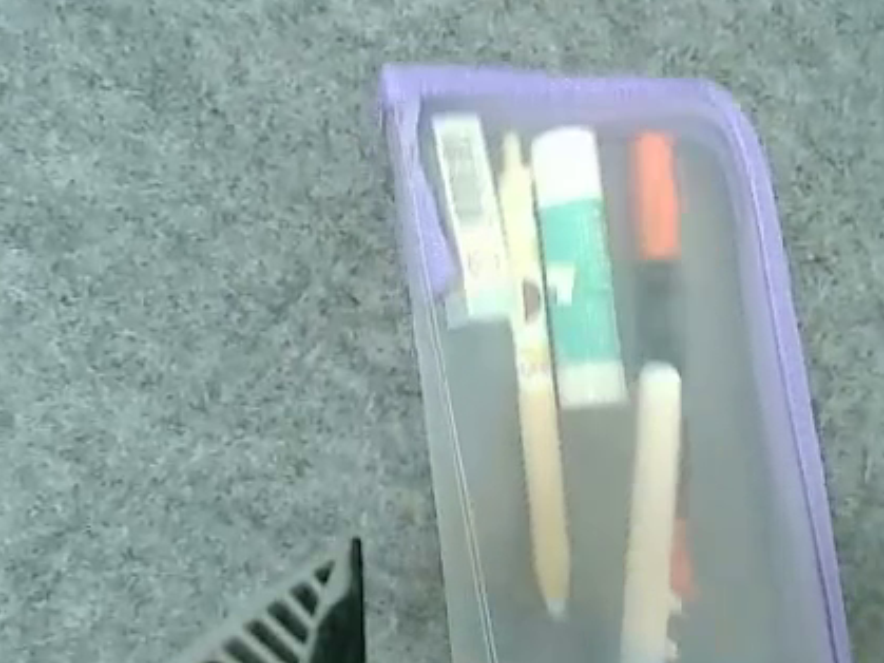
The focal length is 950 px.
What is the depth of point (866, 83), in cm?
32.5
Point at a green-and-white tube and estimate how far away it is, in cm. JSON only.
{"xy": [577, 269], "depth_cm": 28.9}
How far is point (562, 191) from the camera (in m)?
0.289
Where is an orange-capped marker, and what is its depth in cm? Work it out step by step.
Pixel: (657, 205)
Edges: (650, 131), (659, 258)
Size in pixels = sqrt((659 - 650)**2 + (258 - 131)**2) = 127 px
True size ~ 4.0 cm
Depth = focal length * true size / size in pixels = 950 * 4.0 / 127 = 29.9 cm
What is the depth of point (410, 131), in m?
0.280
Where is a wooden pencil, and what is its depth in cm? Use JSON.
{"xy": [541, 440], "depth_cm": 28.3}
